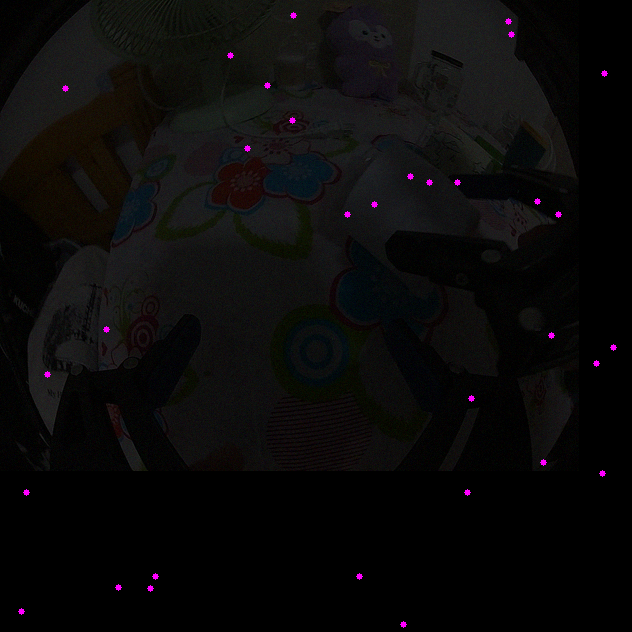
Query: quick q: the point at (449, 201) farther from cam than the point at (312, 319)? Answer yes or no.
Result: no
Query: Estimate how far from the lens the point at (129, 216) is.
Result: 17.4 cm
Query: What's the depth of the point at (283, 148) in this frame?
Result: 21.6 cm
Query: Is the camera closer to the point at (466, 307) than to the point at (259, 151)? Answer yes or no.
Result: yes
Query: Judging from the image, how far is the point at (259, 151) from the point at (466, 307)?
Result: 23.6 cm
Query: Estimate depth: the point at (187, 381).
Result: 10.4 cm
